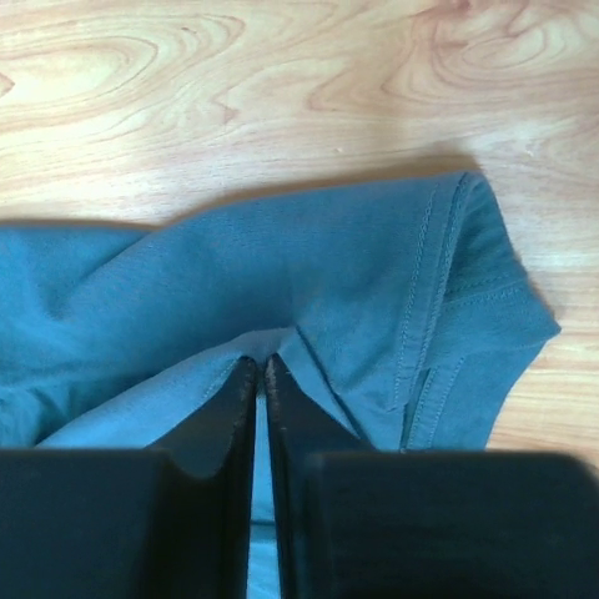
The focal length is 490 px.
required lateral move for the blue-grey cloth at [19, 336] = left
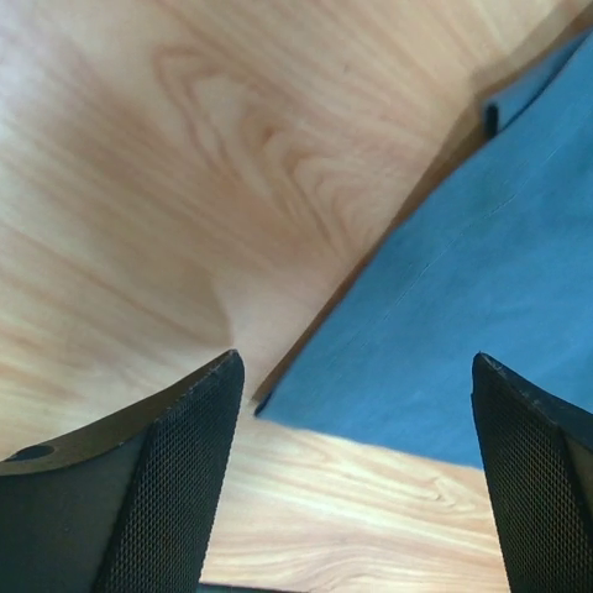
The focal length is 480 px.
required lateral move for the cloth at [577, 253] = right
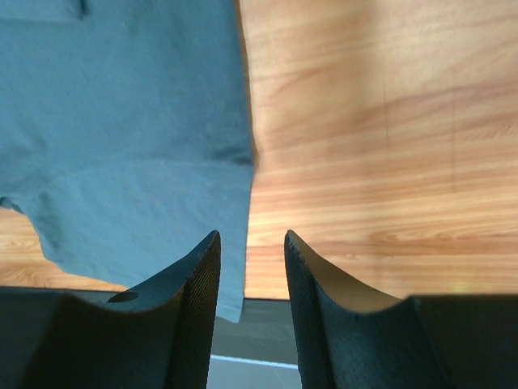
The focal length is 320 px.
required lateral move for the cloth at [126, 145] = left
